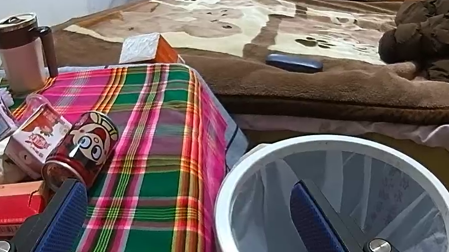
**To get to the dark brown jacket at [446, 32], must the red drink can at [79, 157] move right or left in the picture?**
right

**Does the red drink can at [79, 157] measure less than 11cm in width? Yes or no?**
yes

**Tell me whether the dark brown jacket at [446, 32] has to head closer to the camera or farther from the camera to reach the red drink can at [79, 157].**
closer

